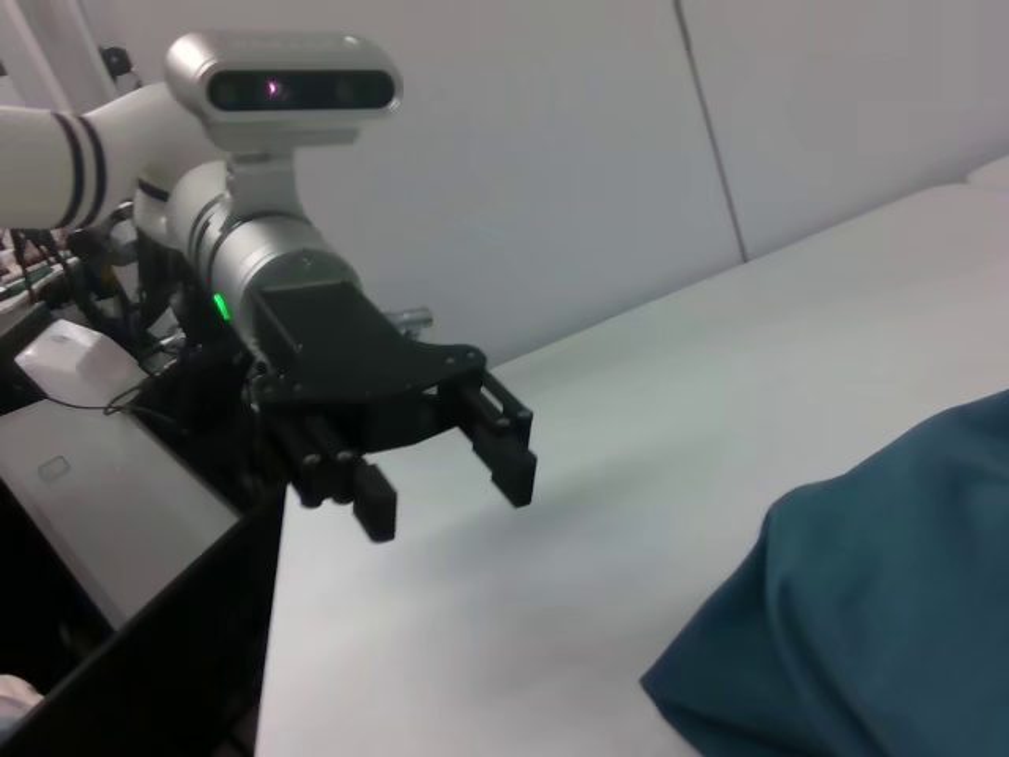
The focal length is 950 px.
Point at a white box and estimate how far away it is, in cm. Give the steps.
Position in the image: (71, 360)
Edges: (45, 332), (111, 398)
Size in pixels = sqrt((111 - 45)^2 + (398 - 332)^2) = 93 px
Physical size ≈ 16.1 cm
Depth = focal length * physical size / size in pixels = 950 * 16.1 / 93 = 164.5 cm
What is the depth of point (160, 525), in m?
1.694
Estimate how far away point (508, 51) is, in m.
0.738
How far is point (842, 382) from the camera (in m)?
0.547
